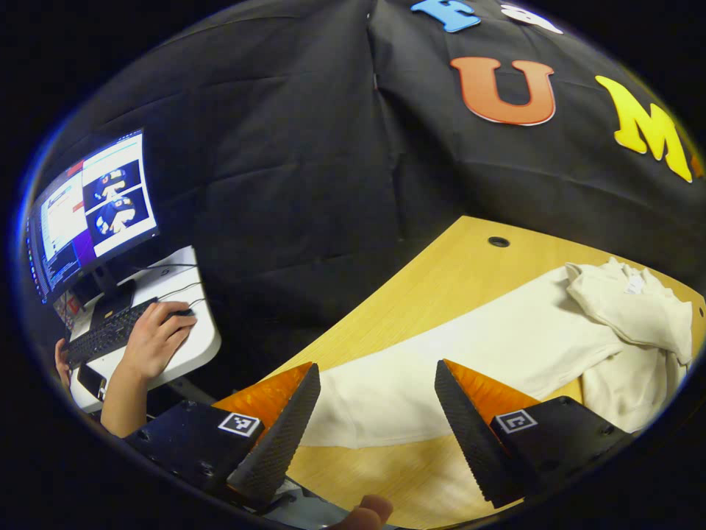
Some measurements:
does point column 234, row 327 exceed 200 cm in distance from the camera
No
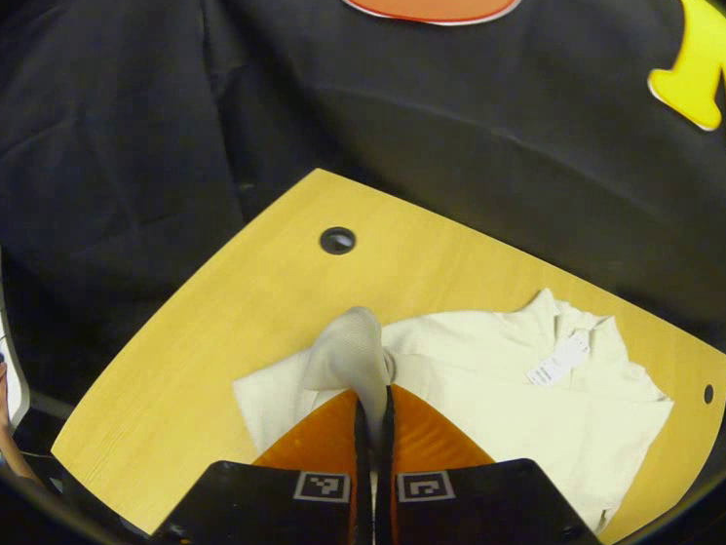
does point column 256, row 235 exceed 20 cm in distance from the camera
Yes
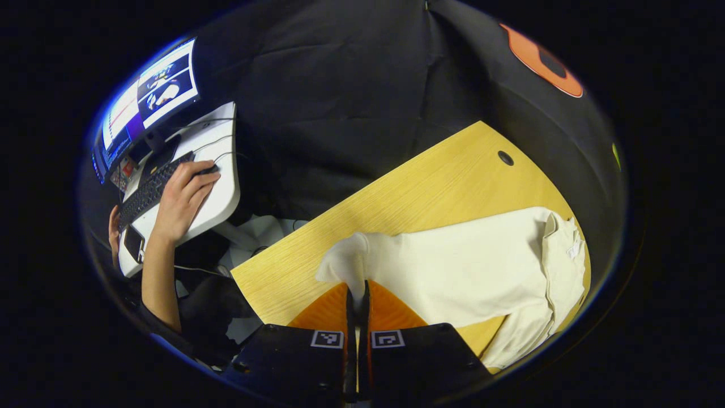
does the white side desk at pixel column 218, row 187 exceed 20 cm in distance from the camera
Yes
